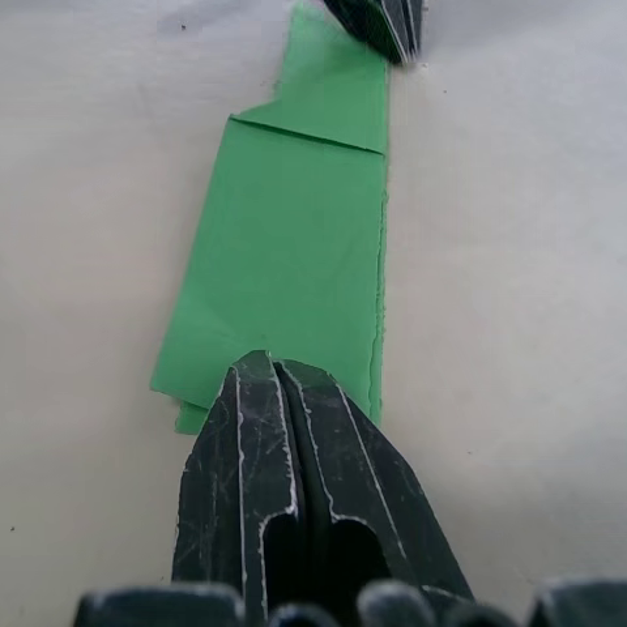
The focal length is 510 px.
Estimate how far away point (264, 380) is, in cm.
8.1
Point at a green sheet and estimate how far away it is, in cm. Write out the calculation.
Position in the image: (285, 264)
Endpoints: (202, 218), (383, 223)
Size in the image = sqrt((383 - 202)**2 + (223 - 218)**2) = 181 px
True size ~ 4.3 cm
Distance from the camera = focal length * true size / size in the image = 510 * 4.3 / 181 = 12.1 cm
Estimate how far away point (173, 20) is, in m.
0.172
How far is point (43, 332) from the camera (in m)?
0.118
